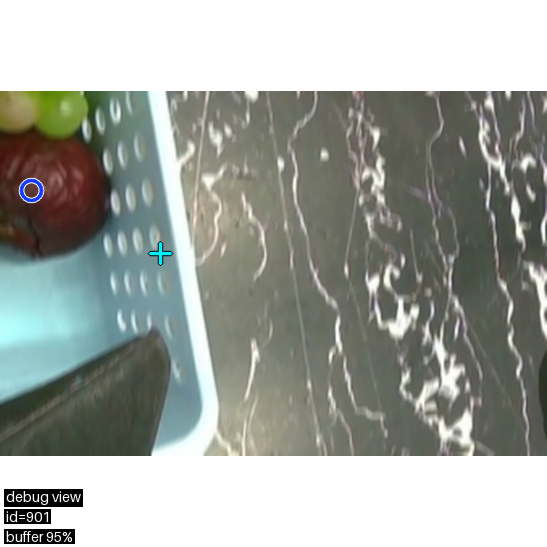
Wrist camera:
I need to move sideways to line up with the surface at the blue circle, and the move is 10 centimetres to the left.
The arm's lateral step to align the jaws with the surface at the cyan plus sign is 6 centimetres to the left.
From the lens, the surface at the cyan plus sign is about 20 centimetres away.
